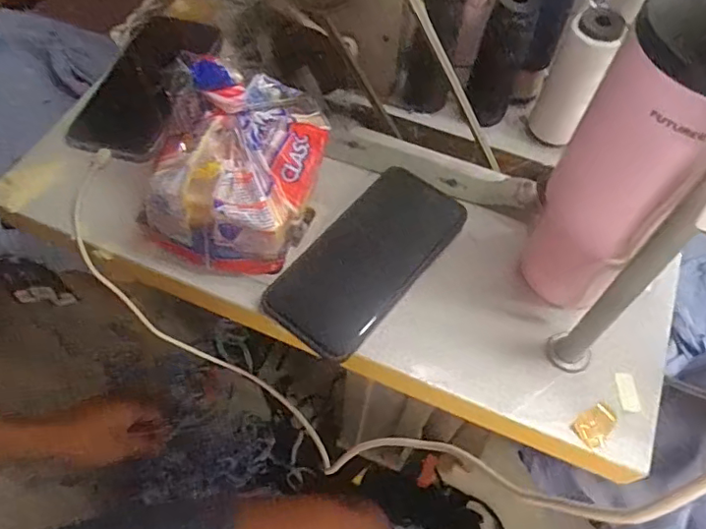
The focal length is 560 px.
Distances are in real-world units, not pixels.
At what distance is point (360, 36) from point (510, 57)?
5.10 inches

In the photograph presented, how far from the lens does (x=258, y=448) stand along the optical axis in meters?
1.050

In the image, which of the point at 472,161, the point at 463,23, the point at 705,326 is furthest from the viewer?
the point at 705,326

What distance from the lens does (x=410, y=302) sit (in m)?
0.421

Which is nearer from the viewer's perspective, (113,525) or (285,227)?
(285,227)

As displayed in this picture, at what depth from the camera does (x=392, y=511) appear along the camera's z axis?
3.231ft

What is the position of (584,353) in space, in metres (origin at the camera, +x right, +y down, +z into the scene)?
(0.161, 0.062, 0.387)

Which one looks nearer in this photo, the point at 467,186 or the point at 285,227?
the point at 285,227

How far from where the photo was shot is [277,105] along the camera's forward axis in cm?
39.7

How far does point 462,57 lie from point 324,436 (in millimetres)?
743

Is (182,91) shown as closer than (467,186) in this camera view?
Yes

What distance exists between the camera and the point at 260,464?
1036 mm

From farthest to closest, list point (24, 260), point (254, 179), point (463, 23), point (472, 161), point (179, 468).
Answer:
point (179, 468) > point (24, 260) > point (472, 161) > point (463, 23) > point (254, 179)

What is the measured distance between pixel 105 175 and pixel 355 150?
0.211 metres

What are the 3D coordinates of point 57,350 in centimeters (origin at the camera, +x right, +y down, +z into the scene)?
(-60.0, 17.5, 113.2)

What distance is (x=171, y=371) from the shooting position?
1.108 metres

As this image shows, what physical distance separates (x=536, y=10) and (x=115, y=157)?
35.8 centimetres

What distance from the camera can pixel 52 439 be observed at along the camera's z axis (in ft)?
1.929

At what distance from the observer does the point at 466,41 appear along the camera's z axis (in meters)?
0.467

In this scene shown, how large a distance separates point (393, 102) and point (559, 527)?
0.843 m

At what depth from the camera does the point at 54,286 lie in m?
0.842

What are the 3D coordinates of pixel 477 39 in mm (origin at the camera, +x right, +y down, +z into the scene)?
(104, -187, 465)

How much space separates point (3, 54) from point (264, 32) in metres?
0.465
